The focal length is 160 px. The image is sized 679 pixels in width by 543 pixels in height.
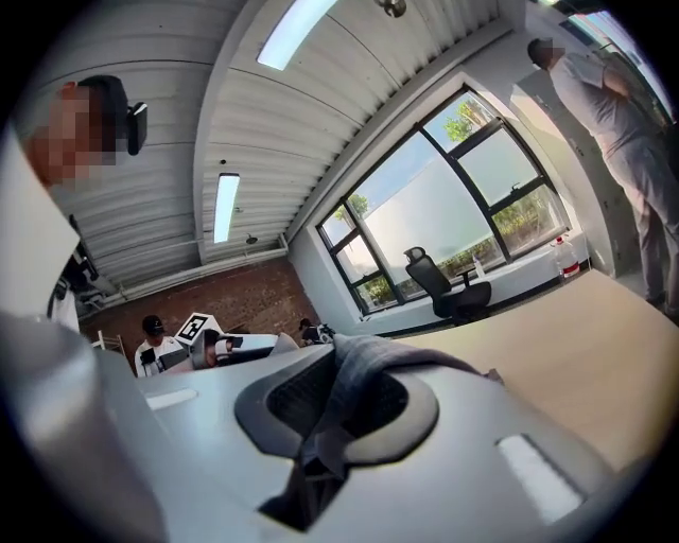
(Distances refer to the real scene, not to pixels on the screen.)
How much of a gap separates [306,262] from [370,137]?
2.568 meters

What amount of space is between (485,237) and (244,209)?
333.0 centimetres

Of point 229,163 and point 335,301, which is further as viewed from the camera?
point 335,301

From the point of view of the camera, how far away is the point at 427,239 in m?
2.066

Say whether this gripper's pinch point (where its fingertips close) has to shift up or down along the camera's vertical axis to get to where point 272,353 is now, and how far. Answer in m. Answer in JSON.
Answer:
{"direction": "down", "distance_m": 0.072}

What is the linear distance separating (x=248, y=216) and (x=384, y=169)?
2.267m

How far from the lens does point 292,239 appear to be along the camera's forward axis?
3.446 meters

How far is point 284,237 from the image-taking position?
11.458 feet

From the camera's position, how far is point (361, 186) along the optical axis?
97.31 inches

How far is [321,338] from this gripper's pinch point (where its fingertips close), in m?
2.622

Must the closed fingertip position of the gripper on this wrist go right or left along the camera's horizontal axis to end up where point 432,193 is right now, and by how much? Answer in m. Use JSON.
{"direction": "right", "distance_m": 1.163}

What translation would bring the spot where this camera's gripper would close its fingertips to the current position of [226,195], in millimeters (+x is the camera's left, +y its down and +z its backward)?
(1193, -779, -1211)

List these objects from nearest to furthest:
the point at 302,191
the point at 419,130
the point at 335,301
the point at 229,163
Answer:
the point at 229,163 → the point at 419,130 → the point at 302,191 → the point at 335,301

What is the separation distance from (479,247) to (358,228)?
1.823 meters

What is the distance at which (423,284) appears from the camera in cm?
147.9

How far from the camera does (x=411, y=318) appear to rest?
2148 millimetres

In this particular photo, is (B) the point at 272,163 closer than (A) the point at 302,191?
Yes

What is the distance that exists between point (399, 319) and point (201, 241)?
3135 mm

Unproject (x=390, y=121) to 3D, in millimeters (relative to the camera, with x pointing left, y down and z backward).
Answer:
(-583, -1853, -1560)

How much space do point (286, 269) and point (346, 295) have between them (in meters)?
1.577

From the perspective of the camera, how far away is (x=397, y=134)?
1706 mm

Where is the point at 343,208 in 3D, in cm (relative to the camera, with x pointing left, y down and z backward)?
(3.1, -107.5, -280.3)

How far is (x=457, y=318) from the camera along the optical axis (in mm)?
1297

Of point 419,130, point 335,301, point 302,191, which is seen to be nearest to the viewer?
point 419,130

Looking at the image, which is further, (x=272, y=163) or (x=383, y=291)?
(x=383, y=291)

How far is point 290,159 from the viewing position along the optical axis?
1.750m

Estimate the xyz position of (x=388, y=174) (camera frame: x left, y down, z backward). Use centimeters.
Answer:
(-65.5, -138.8, -214.1)
